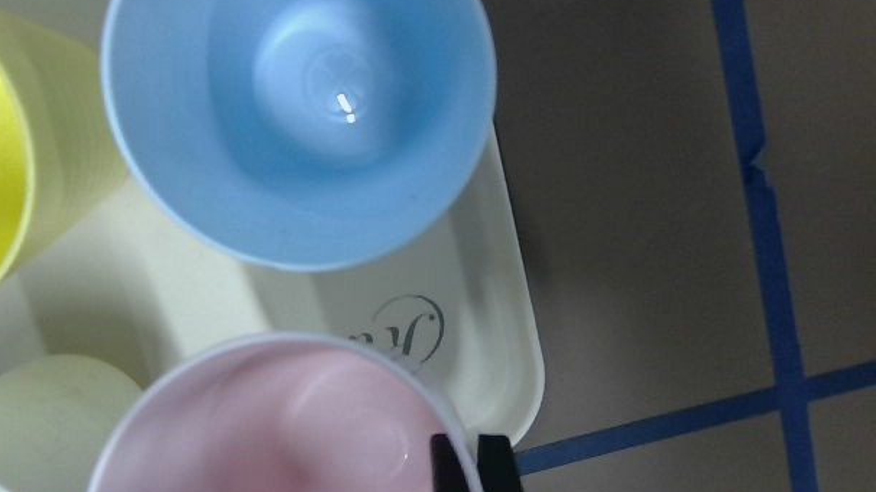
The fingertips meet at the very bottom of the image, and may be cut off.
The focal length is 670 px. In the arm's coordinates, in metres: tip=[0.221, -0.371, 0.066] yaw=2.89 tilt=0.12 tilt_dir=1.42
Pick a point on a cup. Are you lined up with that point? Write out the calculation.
Cup: at (35, 159)
Spot straight below the gripper: (450, 355)
Error right in the picture ≈ -0.096 m
Error up in the picture ≈ 0.076 m
Picture right, in the arm's axes = (cos(yaw), sin(yaw)) = (cos(2.89), sin(2.89)) = (-0.969, 0.249)
Picture up, in the arm's axes = (-sin(yaw), cos(yaw)) = (-0.249, -0.969)
Move = error right × picture right + error up × picture up = -0.096 × (-0.969, 0.249) + 0.076 × (-0.249, -0.969) = (0.074, -0.098) m
Goal = tip + move = (0.221, -0.371) + (0.074, -0.098) = (0.295, -0.469) m
Length of the move = √(0.074² + (-0.098)²) = 0.123 m
Lined up (within 0.02 m)? 0.123 ≥ 0.02, so no
